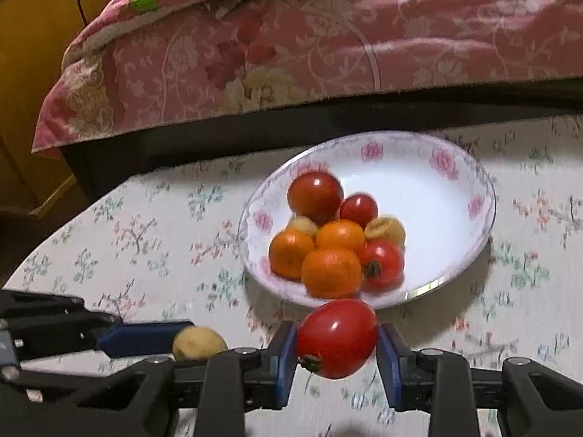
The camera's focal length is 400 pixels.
Relative position in the image: is the white floral-rimmed bowl at x=446, y=188 right or left of the red tomato at x=337, y=338?
[A] left
[B] right
B
Camera-relative depth: does the white floral-rimmed bowl at x=446, y=188 move closer or farther to get to the red tomato at x=337, y=338?
[A] closer
[B] farther
A
Given a maximum jaw aperture of 0.08 m, is the red tomato at x=337, y=338 too wide to be grasped between the jaws?
[A] No
[B] Yes
A
